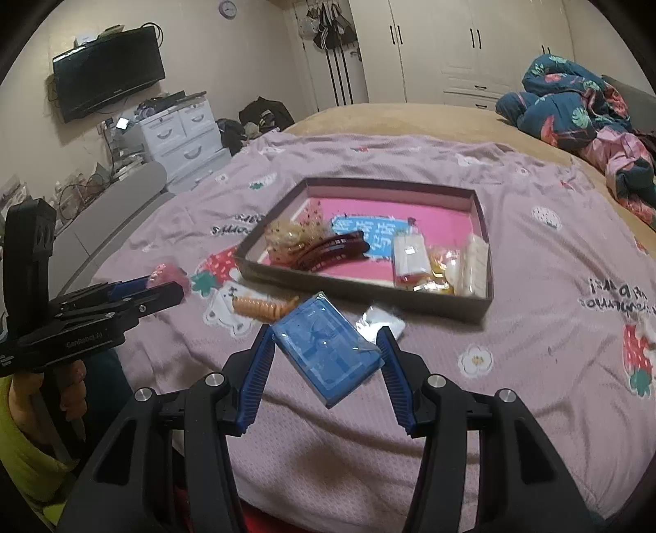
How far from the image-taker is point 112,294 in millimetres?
165

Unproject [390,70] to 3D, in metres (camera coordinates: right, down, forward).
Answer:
(0.655, -2.014, 1.885)

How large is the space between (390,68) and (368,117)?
1595 mm

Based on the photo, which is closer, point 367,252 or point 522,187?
point 367,252

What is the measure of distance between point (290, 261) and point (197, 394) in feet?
0.85

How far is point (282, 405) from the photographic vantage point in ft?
0.64

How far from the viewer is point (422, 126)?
0.81 meters

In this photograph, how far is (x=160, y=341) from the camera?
26.2cm

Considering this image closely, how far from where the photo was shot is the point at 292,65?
2442 millimetres

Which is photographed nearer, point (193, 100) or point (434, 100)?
point (193, 100)

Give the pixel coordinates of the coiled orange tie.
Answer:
(263, 308)

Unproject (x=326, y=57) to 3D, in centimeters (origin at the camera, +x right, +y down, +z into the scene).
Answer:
(2.2, -271.0, 235.6)

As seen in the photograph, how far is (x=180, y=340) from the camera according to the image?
25.9 cm

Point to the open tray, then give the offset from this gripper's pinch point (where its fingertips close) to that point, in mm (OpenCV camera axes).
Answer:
(484, 306), offset (150, -2, 74)

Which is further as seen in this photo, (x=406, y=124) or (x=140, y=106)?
(x=140, y=106)

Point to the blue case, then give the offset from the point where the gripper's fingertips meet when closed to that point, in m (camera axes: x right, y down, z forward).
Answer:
(326,353), offset (-0.001, -0.003, -0.031)

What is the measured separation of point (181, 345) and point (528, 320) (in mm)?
392

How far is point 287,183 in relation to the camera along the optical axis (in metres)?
0.50

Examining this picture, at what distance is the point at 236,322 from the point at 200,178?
1.44 metres

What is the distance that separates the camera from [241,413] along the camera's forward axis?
0.07m
